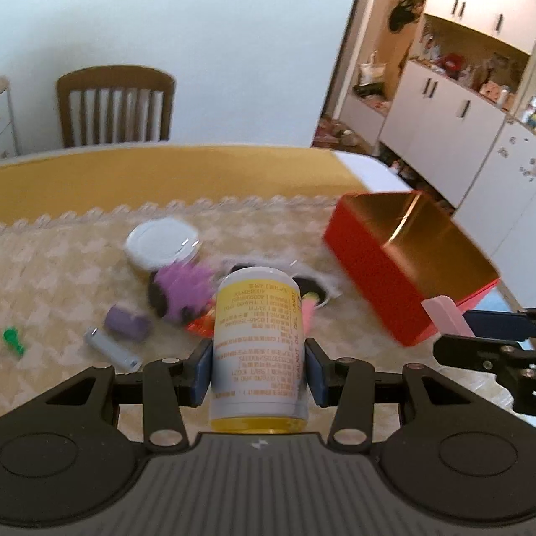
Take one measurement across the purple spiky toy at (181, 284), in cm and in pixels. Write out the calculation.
Actual size ≈ 5.1 cm
Opposite edges: (177, 322), (184, 263)
Size in pixels = √((184 − 177)² + (322 − 263)²) = 59 px
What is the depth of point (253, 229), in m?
0.38
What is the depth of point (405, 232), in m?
0.45
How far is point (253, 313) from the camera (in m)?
0.13
